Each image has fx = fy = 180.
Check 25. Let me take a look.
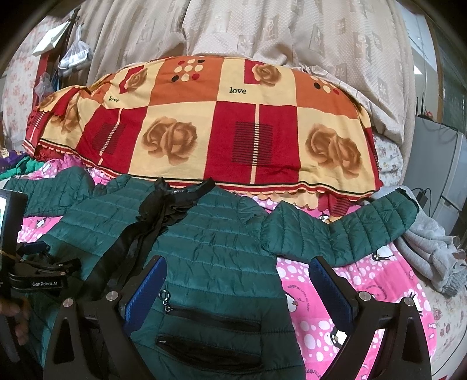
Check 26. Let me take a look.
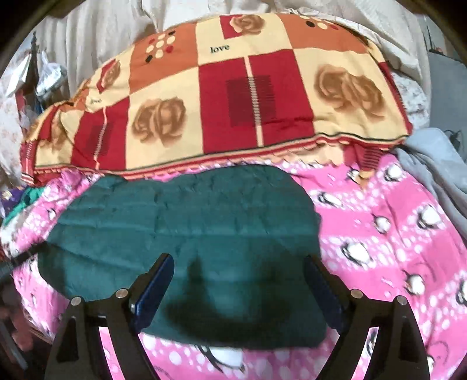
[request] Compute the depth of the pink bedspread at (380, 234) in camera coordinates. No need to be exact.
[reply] 0.24 metres.
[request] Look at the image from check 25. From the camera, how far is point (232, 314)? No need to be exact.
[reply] 0.19 metres.
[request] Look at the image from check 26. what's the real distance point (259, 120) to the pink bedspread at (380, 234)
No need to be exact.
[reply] 0.36 metres.
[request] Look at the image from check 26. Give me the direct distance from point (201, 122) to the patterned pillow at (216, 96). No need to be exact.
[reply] 0.08 metres.
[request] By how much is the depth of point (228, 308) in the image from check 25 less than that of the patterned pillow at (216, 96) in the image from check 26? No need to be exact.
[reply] 0.20 metres.
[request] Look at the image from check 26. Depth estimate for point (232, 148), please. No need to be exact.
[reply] 0.42 metres.
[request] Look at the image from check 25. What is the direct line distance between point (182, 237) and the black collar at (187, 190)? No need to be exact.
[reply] 0.22 metres.
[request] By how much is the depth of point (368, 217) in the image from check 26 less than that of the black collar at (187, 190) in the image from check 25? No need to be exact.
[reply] 0.21 metres.
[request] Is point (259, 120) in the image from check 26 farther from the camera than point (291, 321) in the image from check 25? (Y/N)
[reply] Y.
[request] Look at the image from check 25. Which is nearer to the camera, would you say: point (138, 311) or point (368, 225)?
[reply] Point (138, 311).
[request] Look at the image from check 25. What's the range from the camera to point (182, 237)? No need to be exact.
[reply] 0.30 metres.
